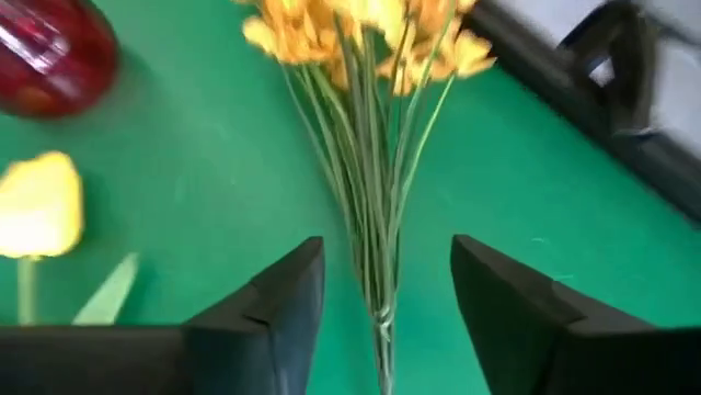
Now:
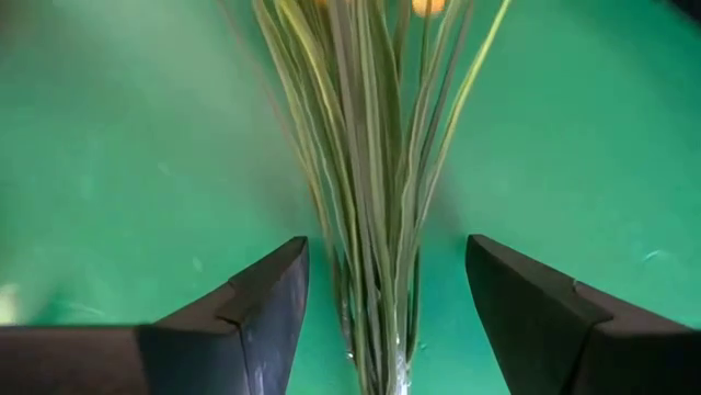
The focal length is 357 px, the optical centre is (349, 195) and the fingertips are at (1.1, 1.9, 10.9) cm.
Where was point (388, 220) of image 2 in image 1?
[383, 209]
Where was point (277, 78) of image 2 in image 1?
[317, 127]
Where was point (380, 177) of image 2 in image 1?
[379, 182]
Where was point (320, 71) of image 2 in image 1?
[347, 125]
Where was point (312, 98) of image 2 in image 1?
[340, 139]
